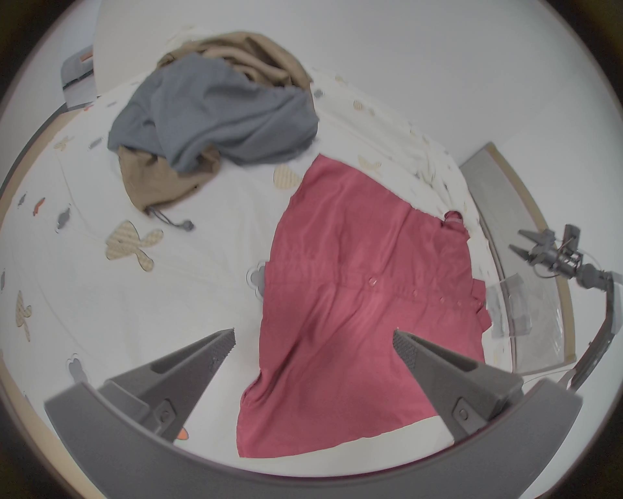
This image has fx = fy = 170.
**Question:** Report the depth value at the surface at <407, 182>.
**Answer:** 47.3 cm

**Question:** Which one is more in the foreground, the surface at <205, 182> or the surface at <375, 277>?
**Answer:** the surface at <205, 182>

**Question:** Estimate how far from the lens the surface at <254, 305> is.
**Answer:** 17.3 cm

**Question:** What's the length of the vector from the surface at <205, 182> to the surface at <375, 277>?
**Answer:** 29.1 cm

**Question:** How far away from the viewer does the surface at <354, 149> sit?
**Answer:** 41.5 cm

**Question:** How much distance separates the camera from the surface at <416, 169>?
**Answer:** 52.1 cm

